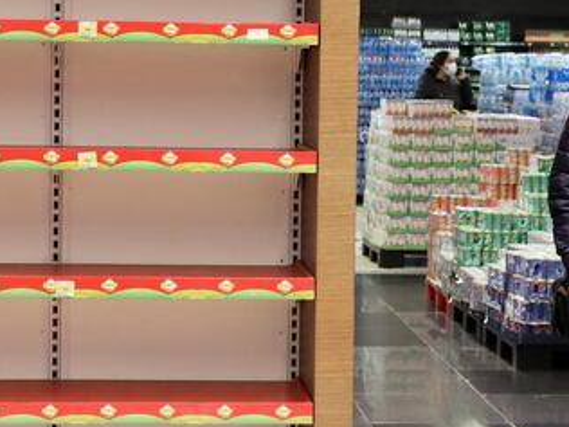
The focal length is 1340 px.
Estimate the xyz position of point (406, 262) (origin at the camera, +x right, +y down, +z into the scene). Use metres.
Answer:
(1.09, 0.44, 12.25)

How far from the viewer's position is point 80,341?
430cm

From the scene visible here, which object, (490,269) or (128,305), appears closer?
(128,305)

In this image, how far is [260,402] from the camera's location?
13.1 ft

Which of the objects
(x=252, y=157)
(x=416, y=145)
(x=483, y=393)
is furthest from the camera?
(x=416, y=145)

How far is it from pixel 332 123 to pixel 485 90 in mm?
12905

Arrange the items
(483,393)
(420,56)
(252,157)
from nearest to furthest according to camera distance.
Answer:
(252,157), (483,393), (420,56)

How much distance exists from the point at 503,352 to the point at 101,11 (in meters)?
4.76

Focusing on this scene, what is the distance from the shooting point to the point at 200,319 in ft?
14.2

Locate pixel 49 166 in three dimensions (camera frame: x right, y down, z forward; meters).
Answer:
(-0.66, -0.13, 3.75)

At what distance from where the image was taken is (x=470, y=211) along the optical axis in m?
9.23

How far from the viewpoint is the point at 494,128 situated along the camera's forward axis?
11.9m

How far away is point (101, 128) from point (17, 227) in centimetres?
41

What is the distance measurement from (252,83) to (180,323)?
804 millimetres

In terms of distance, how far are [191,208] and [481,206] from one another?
5935 mm

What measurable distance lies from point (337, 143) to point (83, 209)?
0.86 metres

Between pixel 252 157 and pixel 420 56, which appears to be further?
pixel 420 56

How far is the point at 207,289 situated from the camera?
3869 millimetres

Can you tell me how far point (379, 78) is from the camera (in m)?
18.9

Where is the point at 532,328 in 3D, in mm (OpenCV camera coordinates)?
(1422, 665, 7920)

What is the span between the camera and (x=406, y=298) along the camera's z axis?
34.6ft

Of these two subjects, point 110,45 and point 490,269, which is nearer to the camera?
point 110,45

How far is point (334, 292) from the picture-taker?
13.2 feet
